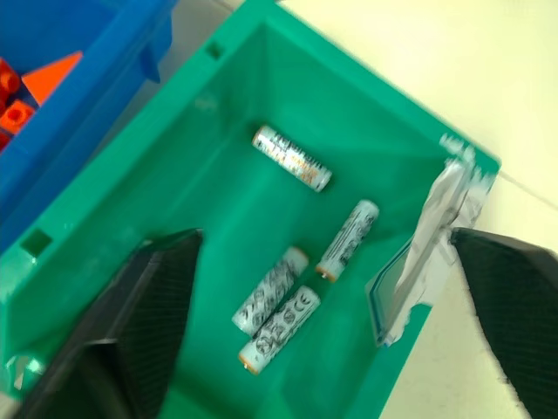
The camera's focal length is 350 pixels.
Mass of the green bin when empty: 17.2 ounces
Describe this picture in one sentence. A wrist or gripper camera looks down into a green bin holding four small cylinders that look like batteries and a piece of something white and torn, with a blue bin of orange and red pieces beside it.
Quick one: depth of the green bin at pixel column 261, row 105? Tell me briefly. 21.0 cm or so.
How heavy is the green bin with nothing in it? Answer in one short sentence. The empty green bin weighs 17.2 ounces.
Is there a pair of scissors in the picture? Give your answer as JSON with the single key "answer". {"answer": "no"}
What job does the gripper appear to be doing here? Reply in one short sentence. It seems to be sorting items into bins or picking them out.
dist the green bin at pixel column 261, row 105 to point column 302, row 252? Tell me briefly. 9.3 cm or so.
